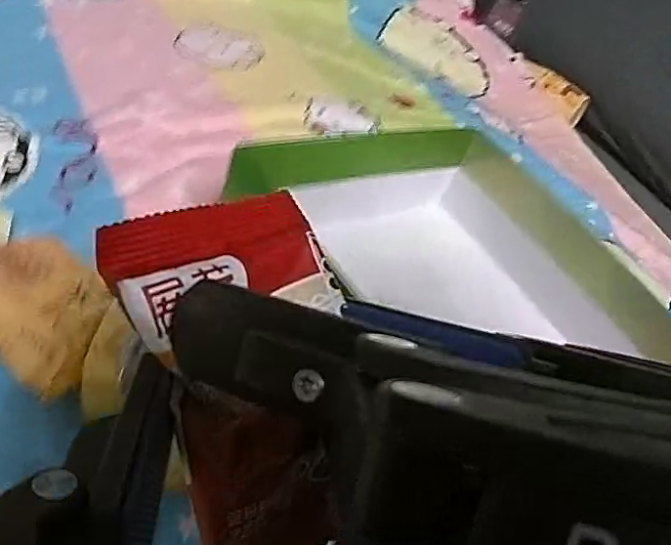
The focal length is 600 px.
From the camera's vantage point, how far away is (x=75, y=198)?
32.4cm

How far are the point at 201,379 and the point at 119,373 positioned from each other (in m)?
0.130

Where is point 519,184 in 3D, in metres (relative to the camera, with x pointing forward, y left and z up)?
(0.394, -0.127, 0.058)

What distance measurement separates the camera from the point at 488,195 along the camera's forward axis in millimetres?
416

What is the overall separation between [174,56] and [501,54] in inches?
19.71

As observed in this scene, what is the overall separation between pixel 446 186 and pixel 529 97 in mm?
395

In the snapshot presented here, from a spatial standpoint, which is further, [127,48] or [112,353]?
[127,48]

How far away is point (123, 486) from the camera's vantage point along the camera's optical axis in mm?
77

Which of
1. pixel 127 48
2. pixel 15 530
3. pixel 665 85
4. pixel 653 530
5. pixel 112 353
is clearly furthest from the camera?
pixel 665 85

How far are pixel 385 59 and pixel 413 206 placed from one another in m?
0.278

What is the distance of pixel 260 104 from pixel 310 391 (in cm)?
41.3

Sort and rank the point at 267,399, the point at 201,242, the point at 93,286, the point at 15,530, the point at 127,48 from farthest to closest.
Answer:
the point at 127,48, the point at 93,286, the point at 201,242, the point at 267,399, the point at 15,530

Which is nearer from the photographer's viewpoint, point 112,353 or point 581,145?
point 112,353

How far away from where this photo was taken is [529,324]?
0.391 m

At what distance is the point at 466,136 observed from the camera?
41.1 centimetres

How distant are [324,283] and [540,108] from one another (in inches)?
27.51

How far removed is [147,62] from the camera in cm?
45.3

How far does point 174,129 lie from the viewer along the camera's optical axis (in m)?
0.404

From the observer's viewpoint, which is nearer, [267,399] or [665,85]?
[267,399]

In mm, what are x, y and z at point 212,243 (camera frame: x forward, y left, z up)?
(122, 25, 6)

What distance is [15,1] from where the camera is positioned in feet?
1.490

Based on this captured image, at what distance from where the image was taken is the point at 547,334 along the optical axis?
389mm

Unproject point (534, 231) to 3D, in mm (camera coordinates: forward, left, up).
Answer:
(392, -136, 26)
